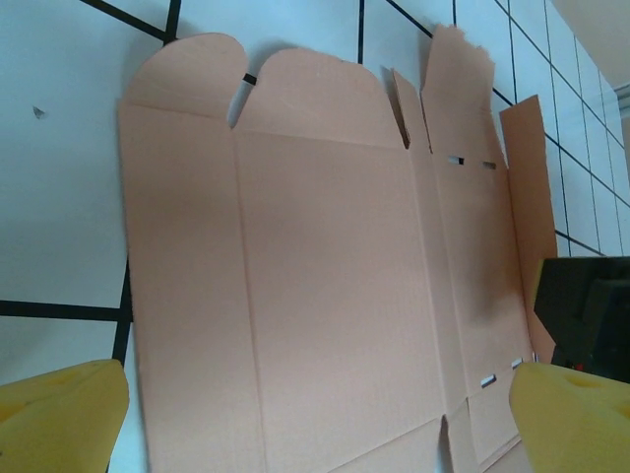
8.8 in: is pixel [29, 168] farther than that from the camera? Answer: No.
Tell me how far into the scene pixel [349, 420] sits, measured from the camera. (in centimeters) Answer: 17.1 cm.
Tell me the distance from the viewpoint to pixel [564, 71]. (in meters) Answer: 0.460 m.
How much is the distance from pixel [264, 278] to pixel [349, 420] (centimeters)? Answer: 7.6 cm.
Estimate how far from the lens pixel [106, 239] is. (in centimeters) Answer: 12.0 cm.
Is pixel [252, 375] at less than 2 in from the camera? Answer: No.
